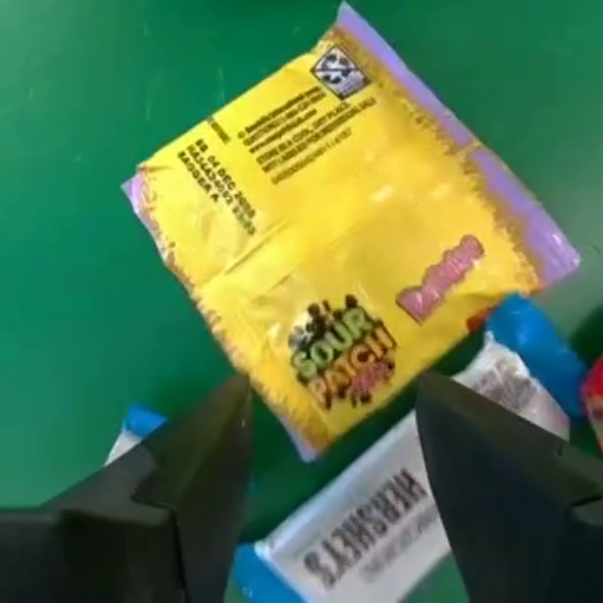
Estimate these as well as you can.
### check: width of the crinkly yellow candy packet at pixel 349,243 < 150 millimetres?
yep

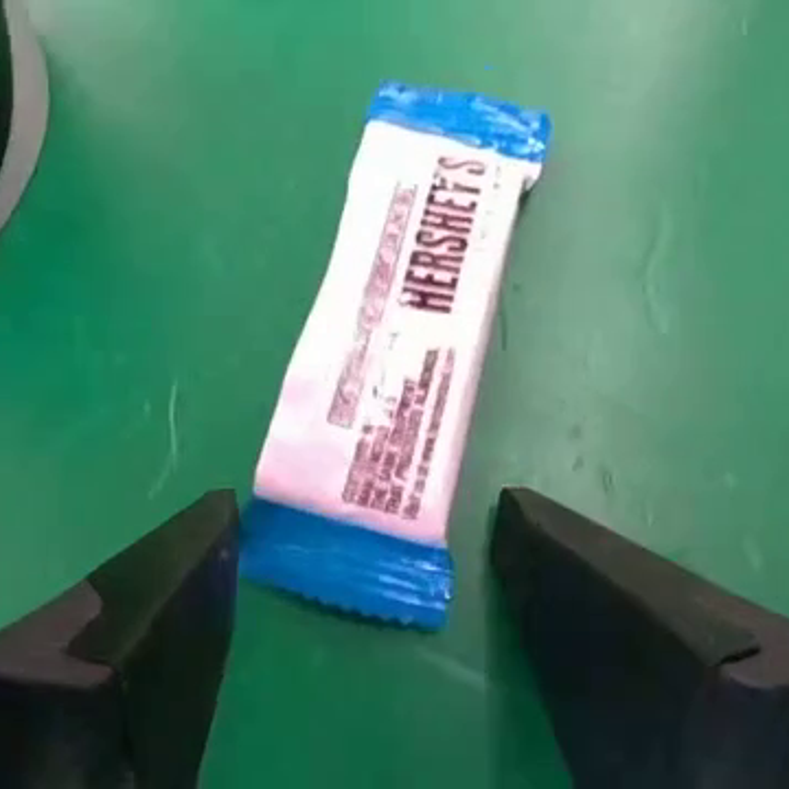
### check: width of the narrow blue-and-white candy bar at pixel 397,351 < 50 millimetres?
yep

